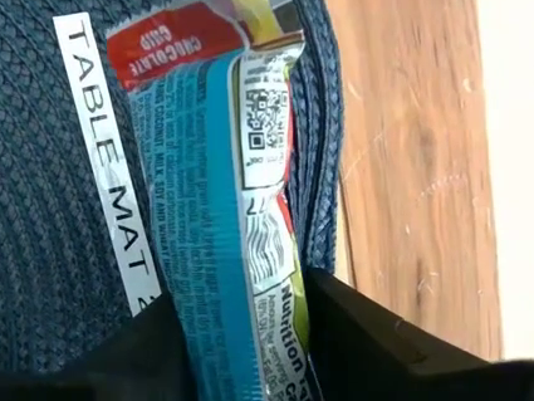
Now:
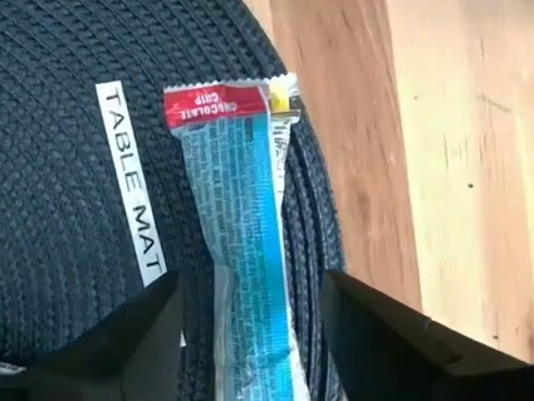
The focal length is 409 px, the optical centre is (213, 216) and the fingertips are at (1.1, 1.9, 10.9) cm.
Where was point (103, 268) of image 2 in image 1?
[70, 268]
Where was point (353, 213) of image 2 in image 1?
[413, 158]
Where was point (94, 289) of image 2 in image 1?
[58, 296]
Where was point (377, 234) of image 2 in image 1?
[444, 185]
